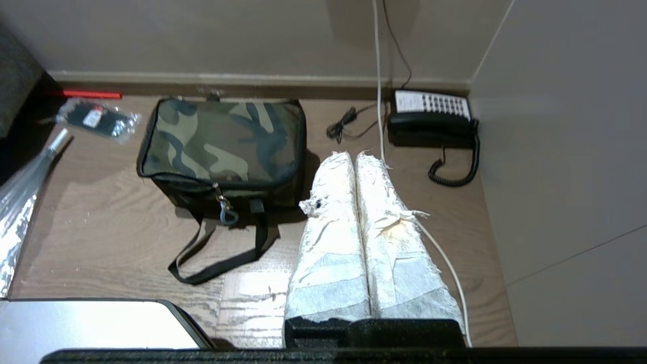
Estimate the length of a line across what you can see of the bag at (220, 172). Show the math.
True size ≈ 37.1 cm
Opposite edges: (218, 275), (222, 102)
Size in pixels = √((222 − 218)² + (275 − 102)²) = 173 px
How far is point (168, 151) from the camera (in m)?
0.65
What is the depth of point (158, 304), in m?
0.43
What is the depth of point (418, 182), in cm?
81.9
